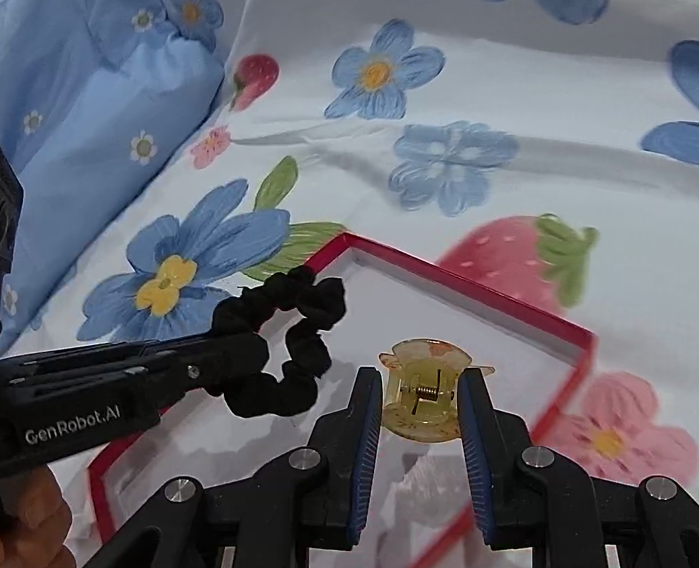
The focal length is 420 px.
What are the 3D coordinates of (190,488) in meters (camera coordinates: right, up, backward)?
(-0.034, -0.042, -0.074)

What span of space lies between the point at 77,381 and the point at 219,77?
640mm

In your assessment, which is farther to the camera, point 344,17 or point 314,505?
point 344,17

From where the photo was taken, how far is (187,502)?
70mm

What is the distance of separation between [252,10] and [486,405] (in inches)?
23.36

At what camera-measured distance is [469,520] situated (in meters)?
0.151

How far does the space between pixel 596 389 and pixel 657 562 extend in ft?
0.498

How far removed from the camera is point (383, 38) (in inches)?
15.91

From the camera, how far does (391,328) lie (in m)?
0.265

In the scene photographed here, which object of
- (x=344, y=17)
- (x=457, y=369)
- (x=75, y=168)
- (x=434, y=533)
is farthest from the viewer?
(x=75, y=168)

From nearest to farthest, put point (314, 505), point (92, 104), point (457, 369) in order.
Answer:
point (314, 505)
point (457, 369)
point (92, 104)

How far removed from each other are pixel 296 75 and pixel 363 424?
0.518 metres

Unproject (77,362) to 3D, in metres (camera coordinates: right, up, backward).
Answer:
(-0.125, -0.035, -0.157)

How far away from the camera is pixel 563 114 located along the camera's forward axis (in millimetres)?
293

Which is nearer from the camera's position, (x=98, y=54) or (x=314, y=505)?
(x=314, y=505)

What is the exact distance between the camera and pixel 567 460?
7.4cm

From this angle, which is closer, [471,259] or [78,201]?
[471,259]

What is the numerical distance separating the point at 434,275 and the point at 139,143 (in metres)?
0.524

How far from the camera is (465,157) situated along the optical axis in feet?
1.044

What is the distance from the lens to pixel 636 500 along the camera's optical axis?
2.36 inches

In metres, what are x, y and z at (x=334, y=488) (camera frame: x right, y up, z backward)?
(-0.004, -0.041, -0.076)

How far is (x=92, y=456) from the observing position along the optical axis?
0.280m

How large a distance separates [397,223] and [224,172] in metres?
0.270
